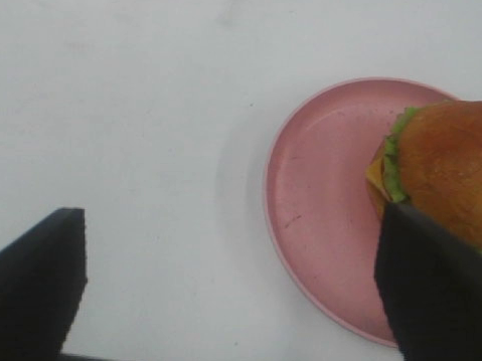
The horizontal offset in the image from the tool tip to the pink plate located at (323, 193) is 0.078 m to the right.
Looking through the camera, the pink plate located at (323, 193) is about 0.403 m away.
